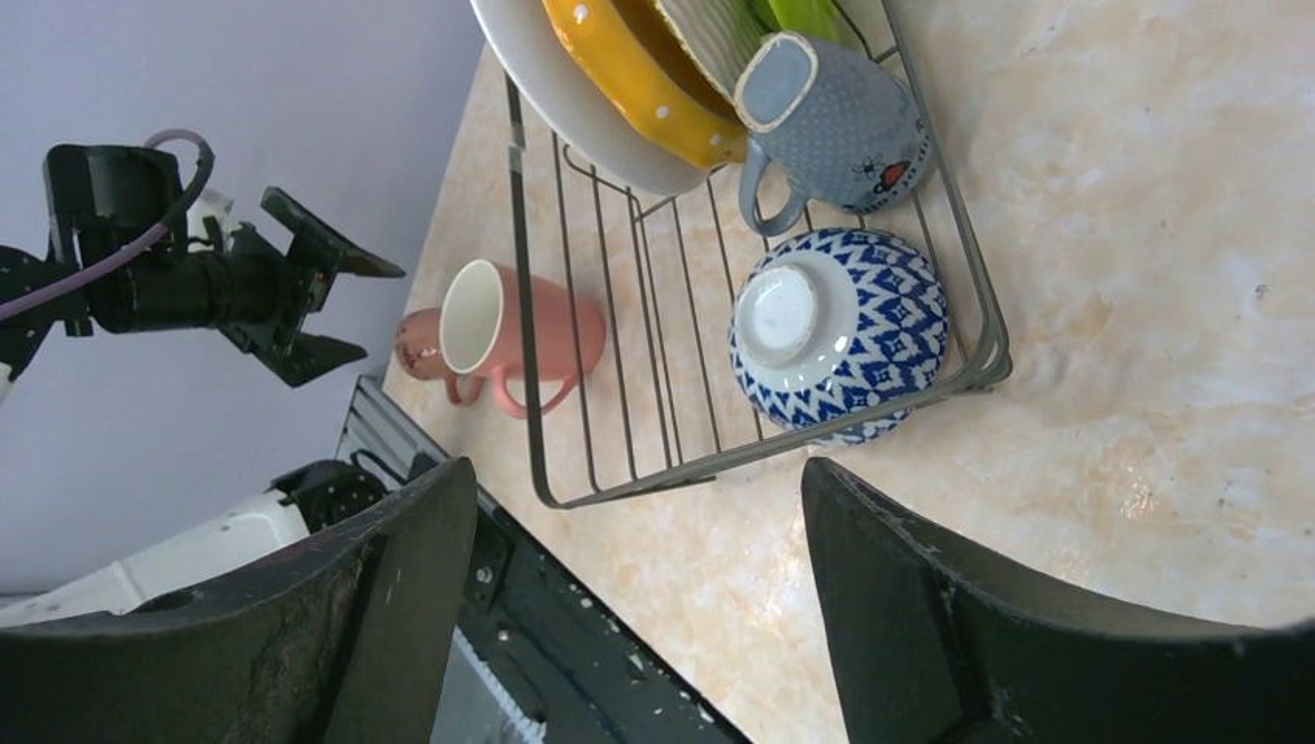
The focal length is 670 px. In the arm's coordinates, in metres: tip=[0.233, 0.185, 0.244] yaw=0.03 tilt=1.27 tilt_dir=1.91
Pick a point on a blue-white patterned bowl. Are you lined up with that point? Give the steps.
Blue-white patterned bowl: pixel (838, 321)
Where the gripper would land if lowered vertically: (989, 518)
Gap right in the picture ~ -0.030 m
Gap up in the picture ~ 0.085 m
Picture right, in the arm's axes = (cos(yaw), sin(yaw)) = (cos(0.03), sin(0.03)) = (1.000, 0.030)
Picture up, in the arm's axes = (-sin(yaw), cos(yaw)) = (-0.030, 1.000)
Move = gap right * picture right + gap up * picture up = -0.030 * (1.000, 0.030) + 0.085 * (-0.030, 1.000) = (-0.033, 0.084) m
New position = tip + move = (0.233, 0.185) + (-0.033, 0.084) = (0.200, 0.269) m
Distance to move = sqrt((-0.033)**2 + 0.084**2) = 0.090 m
Lined up (within 0.02 m)? 0.090 >= 0.02, so no
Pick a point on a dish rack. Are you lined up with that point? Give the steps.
Dish rack: pixel (673, 473)
Where the gripper would land if lowered vertically: (989, 518)
Gap right in the picture ~ -0.124 m
Gap up in the picture ~ 0.024 m
Picture right, in the arm's axes = (cos(yaw), sin(yaw)) = (cos(0.03), sin(0.03)) = (1.000, 0.030)
Picture up, in the arm's axes = (-sin(yaw), cos(yaw)) = (-0.030, 1.000)
Move = gap right * picture right + gap up * picture up = -0.124 * (1.000, 0.030) + 0.024 * (-0.030, 1.000) = (-0.125, 0.020) m
New position = tip + move = (0.233, 0.185) + (-0.125, 0.020) = (0.108, 0.205) m
Distance to move = sqrt((-0.125)**2 + 0.020**2) = 0.127 m
Lined up (within 0.02 m)? 0.127 >= 0.02, so no
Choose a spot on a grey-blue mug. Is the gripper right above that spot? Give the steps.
Grey-blue mug: pixel (828, 109)
Where the gripper would land if lowered vertically: (989, 518)
Gap right in the picture ~ -0.012 m
Gap up in the picture ~ 0.170 m
Picture right, in the arm's axes = (cos(yaw), sin(yaw)) = (cos(0.03), sin(0.03)) = (1.000, 0.030)
Picture up, in the arm's axes = (-sin(yaw), cos(yaw)) = (-0.030, 1.000)
Move = gap right * picture right + gap up * picture up = -0.012 * (1.000, 0.030) + 0.170 * (-0.030, 1.000) = (-0.017, 0.170) m
New position = tip + move = (0.233, 0.185) + (-0.017, 0.170) = (0.216, 0.355) m
Distance to move = sqrt((-0.017)**2 + 0.170**2) = 0.171 m
Lined up (within 0.02 m)? 0.171 >= 0.02, so no
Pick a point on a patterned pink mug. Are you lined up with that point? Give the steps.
Patterned pink mug: pixel (481, 303)
Where the gripper would land if lowered vertically: (989, 518)
Gap right in the picture ~ -0.308 m
Gap up in the picture ~ 0.165 m
Picture right, in the arm's axes = (cos(yaw), sin(yaw)) = (cos(0.03), sin(0.03)) = (1.000, 0.030)
Picture up, in the arm's axes = (-sin(yaw), cos(yaw)) = (-0.030, 1.000)
Move = gap right * picture right + gap up * picture up = -0.308 * (1.000, 0.030) + 0.165 * (-0.030, 1.000) = (-0.313, 0.156) m
New position = tip + move = (0.233, 0.185) + (-0.313, 0.156) = (-0.080, 0.341) m
Distance to move = sqrt((-0.313)**2 + 0.156**2) = 0.350 m
Lined up (within 0.02 m)? 0.350 >= 0.02, so no
